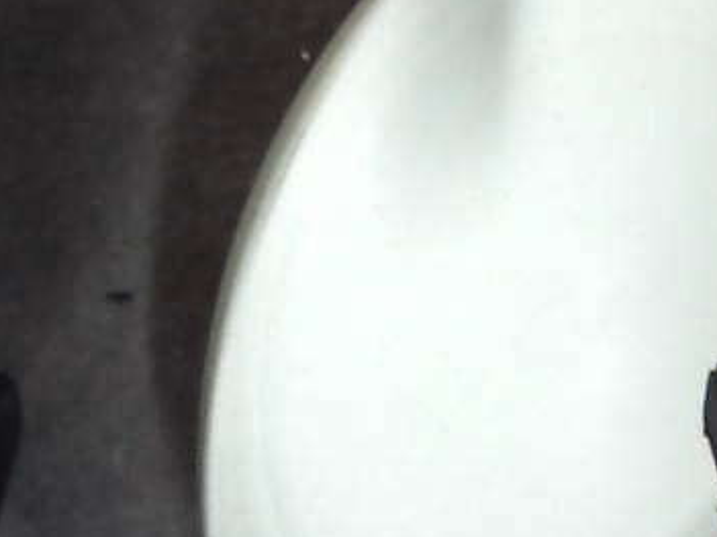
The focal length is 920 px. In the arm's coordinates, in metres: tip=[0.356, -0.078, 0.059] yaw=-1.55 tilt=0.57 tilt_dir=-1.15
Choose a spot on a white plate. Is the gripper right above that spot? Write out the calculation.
White plate: pixel (597, 256)
Going straight down, the gripper lands at: (277, 332)
Gap right in the image ≈ 0.073 m
Gap up in the image ≈ 0.002 m
Image right, in the arm's axes = (cos(yaw), sin(yaw)) = (cos(-1.55), sin(-1.55)) = (0.021, -1.000)
Image up, in the arm's axes = (-sin(yaw), cos(yaw)) = (1.000, 0.021)
Move = gap right · image right + gap up · image up = 0.073 · (0.021, -1.000) + 0.002 · (1.000, 0.021) = (0.004, -0.073) m
New position = tip + move = (0.356, -0.078) + (0.004, -0.073) = (0.360, -0.151) m
Distance to move = √(0.004² + (-0.073)²) = 0.073 m
Lined up (within 0.02 m)? 0.073 ≥ 0.02, so no
